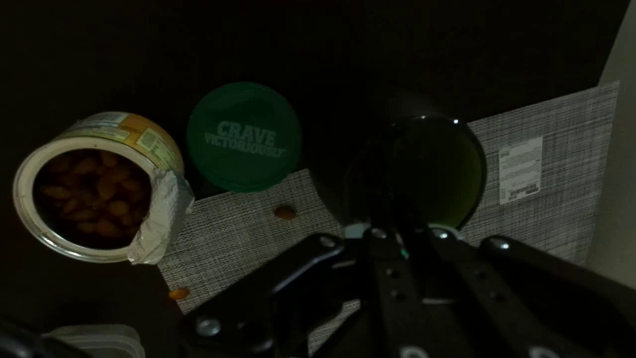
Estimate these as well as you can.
[request] Please tell me the depth of the grey placemat as seen from the camera.
[reply] 13.7 inches
[request] How wide is the green lid from the gripper's point of view?
[reply] 3.4 inches
[request] When you look at this photo, can you tell me which of the two, the can or the green lid, is positioned farther away from the camera that took it?
[reply] the green lid
